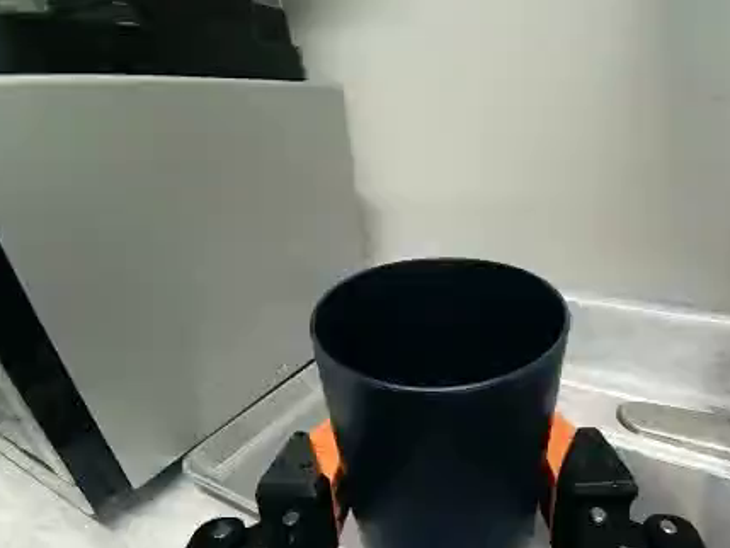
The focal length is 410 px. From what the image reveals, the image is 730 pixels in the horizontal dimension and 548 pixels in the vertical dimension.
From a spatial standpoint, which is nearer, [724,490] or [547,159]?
[724,490]

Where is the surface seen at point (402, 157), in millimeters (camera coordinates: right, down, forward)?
(51, -148, 561)

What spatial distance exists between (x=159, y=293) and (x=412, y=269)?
276 millimetres

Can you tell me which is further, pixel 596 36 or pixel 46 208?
pixel 596 36

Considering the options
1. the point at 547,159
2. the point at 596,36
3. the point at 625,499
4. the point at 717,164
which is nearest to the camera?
the point at 625,499

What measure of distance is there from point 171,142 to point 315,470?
30.2 centimetres

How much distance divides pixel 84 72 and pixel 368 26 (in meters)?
0.322

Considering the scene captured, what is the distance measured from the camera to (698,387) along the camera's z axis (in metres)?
0.386

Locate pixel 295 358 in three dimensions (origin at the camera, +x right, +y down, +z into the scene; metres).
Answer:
(-0.080, 0.100, 0.485)

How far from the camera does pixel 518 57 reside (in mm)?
447

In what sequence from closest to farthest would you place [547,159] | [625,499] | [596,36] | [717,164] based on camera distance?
[625,499] < [717,164] < [596,36] < [547,159]

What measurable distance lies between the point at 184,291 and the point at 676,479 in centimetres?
47.0

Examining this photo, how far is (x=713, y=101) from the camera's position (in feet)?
1.159

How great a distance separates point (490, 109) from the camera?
0.477 meters

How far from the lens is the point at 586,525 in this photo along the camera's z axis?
0.098 meters

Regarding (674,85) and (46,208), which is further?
(674,85)

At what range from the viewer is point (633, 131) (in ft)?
1.306

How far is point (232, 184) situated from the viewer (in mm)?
401

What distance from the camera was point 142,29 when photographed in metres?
0.364

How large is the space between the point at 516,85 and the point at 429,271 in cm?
40.1

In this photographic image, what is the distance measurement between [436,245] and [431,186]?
7.8cm

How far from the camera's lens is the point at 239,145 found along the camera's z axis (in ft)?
1.327

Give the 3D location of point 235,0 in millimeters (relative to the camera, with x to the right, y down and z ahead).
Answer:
(-110, -238, 428)
